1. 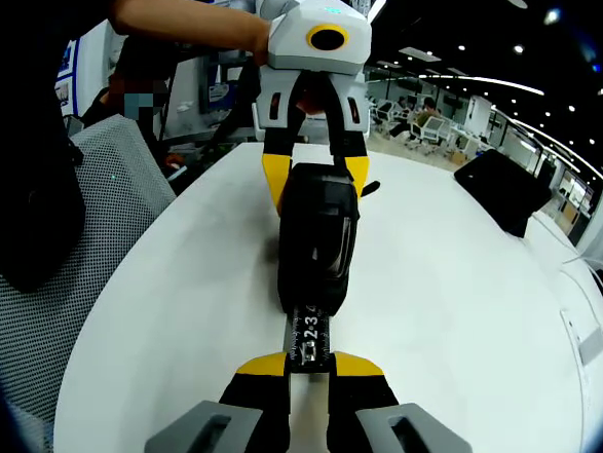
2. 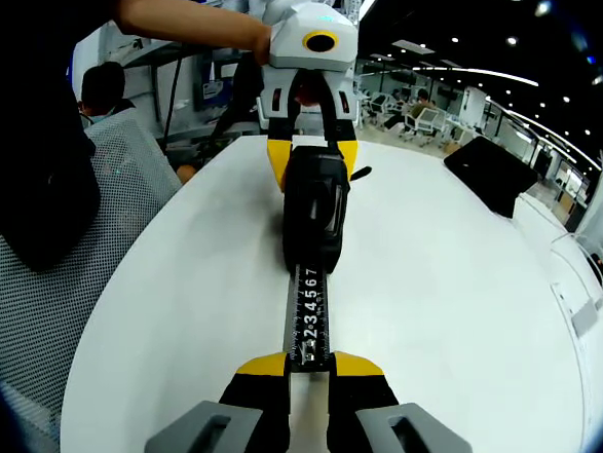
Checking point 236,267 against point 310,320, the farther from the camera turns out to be point 236,267.
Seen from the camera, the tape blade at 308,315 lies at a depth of 13.0 cm.
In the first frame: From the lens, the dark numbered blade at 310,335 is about 12.0 cm away.
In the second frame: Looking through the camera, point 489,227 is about 25.7 cm away.
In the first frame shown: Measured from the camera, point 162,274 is 16.8 cm away.
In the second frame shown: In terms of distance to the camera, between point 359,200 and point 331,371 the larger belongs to point 359,200.
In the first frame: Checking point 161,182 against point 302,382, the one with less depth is point 302,382.
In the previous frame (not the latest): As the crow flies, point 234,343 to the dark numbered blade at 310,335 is 5.4 cm.
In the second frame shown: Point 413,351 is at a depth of 12.1 cm.
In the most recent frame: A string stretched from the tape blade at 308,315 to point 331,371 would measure 5.0 cm.
